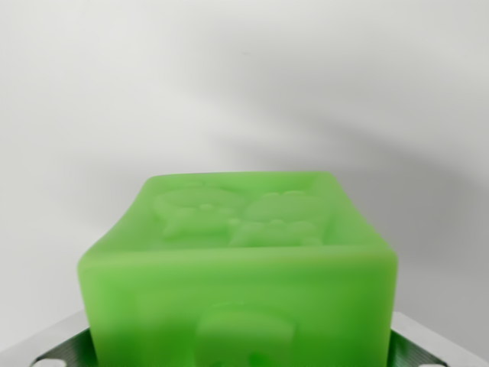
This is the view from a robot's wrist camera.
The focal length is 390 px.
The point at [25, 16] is 0in above the table.
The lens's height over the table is 8in.
